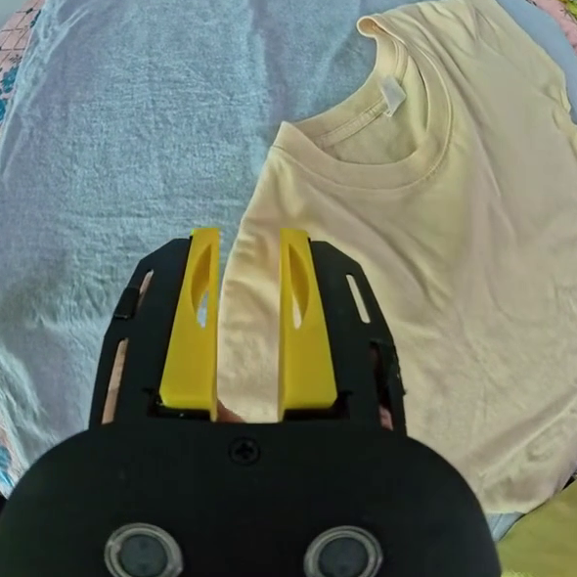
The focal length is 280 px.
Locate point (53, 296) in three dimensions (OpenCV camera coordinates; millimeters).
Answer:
(-276, 23, 253)

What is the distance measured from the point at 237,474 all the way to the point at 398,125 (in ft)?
1.157

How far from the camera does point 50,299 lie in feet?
0.829

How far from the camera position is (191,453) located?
0.050 meters

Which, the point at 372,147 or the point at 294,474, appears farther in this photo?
the point at 372,147

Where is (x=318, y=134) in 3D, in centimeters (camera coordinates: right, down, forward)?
(3.7, -16.5, 27.1)

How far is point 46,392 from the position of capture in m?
0.224

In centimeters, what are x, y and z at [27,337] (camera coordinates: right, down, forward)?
(-29.8, 7.5, 23.0)

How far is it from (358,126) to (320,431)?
31.0 cm

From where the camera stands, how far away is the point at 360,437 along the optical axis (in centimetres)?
5.8

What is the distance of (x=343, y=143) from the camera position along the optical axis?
0.902 ft

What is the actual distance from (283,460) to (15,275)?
39.5cm

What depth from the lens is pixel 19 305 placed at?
0.235 meters

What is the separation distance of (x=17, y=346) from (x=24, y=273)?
0.315ft

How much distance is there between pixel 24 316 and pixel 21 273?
0.060 metres

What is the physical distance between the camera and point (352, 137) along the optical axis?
27.6 cm

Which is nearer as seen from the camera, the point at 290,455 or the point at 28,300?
the point at 290,455

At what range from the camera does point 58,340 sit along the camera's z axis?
244 mm

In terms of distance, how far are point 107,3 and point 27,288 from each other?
462 millimetres

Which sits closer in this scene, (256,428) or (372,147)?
(256,428)

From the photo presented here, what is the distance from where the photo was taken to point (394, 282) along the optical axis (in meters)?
0.292
